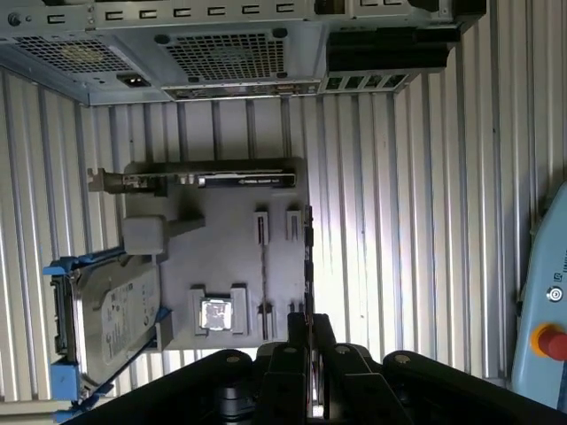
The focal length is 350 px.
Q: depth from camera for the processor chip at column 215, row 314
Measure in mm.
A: 391 mm
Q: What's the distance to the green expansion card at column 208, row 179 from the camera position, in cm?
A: 31.9 cm
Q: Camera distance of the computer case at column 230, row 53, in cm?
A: 26.9 cm
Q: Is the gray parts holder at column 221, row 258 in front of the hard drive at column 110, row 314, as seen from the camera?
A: no
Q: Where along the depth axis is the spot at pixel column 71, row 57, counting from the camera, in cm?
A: 29.2 cm
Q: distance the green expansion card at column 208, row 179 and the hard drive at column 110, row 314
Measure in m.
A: 0.143 m
